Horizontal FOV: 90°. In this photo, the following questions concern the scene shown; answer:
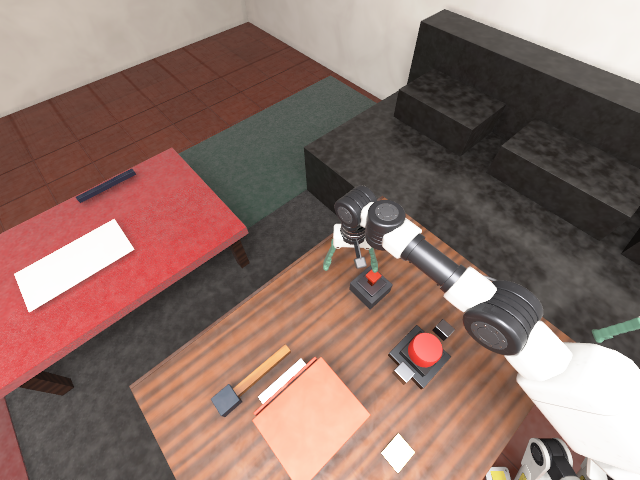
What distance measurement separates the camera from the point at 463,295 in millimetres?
574

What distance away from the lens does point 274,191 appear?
2.348 m

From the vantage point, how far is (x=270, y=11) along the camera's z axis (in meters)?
3.479

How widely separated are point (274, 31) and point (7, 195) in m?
3.009

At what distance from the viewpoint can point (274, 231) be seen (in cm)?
216.4

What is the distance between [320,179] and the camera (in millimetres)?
2104

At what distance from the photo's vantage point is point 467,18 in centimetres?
202.3

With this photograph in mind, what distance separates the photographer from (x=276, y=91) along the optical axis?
3.090 m

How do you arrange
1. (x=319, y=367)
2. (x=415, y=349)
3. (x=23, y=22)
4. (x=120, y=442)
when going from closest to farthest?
(x=319, y=367) → (x=415, y=349) → (x=120, y=442) → (x=23, y=22)

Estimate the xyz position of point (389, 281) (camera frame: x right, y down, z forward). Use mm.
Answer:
(242, 145, 1110)

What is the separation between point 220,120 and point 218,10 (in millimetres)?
1714

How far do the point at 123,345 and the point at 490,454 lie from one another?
5.887ft

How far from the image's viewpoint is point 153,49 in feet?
11.209

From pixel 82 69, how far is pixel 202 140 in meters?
1.611

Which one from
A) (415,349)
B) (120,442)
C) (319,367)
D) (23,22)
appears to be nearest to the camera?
(319,367)

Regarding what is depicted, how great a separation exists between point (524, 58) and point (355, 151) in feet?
3.399

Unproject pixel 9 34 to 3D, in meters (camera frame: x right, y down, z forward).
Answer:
(-2.587, -1.712, 2.651)

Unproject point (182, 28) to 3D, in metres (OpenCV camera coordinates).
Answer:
(-1.502, -2.310, 3.475)

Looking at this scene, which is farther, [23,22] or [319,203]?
[23,22]

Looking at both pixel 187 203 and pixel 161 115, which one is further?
pixel 161 115

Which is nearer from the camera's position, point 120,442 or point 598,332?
point 598,332

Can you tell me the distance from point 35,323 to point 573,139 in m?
2.818

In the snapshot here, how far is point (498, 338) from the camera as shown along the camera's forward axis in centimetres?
54.4
